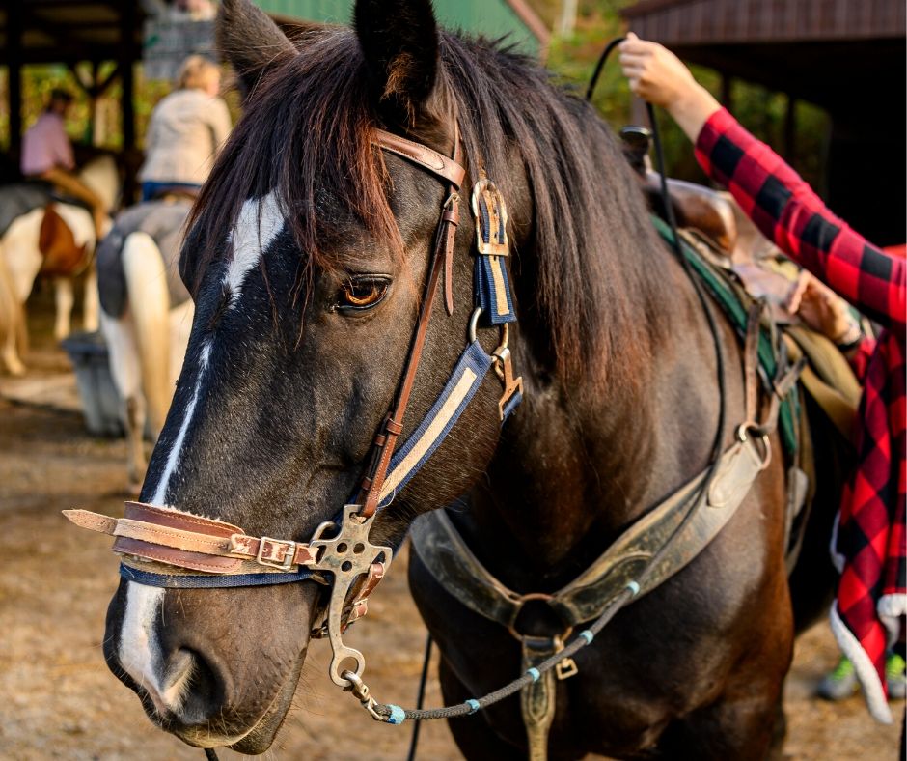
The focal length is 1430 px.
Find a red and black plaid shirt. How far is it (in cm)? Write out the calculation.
Position in the image: (874, 370)
Edges: (729, 114), (889, 718)
Apparent span = sqrt((889 - 729)^2 + (718 - 114)^2) = 625 px
Physical span ≈ 75.0 cm
Distance = focal length * physical span / apparent span = 1430 * 75.0 / 625 = 171.6 cm
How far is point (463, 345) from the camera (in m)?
1.399
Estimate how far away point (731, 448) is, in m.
1.677
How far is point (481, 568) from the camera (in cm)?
167.9
